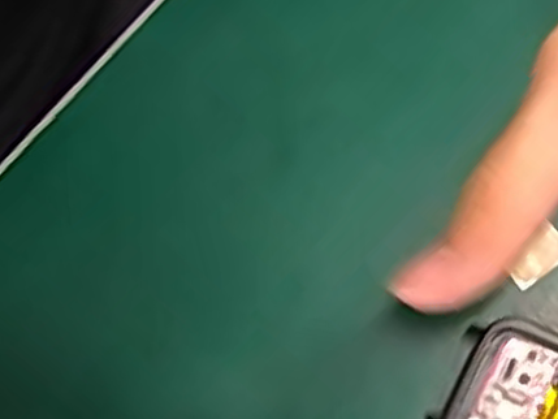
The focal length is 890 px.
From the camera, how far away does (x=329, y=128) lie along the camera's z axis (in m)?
0.24

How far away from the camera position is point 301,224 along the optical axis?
0.754ft

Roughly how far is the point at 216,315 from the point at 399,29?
0.09 meters

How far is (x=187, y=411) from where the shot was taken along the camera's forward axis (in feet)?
0.73

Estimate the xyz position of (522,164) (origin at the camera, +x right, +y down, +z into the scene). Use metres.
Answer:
(0.052, -0.010, 0.185)

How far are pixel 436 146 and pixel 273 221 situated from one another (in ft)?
0.15

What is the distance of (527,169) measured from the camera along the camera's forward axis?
18.4cm

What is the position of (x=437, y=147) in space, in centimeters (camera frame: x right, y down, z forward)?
(4.1, -1.6, 22.7)

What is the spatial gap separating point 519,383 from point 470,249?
0.125 ft

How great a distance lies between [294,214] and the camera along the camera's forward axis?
23.1 centimetres

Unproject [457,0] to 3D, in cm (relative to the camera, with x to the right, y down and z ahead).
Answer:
(4.9, -5.7, 24.0)

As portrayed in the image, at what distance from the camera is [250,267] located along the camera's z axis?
23.1 centimetres

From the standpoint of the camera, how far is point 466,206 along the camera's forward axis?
0.619 feet

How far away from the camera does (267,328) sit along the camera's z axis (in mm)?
225

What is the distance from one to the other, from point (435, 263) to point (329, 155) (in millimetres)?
54

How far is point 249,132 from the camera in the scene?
0.24 metres

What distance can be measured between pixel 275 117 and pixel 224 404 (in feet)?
0.24
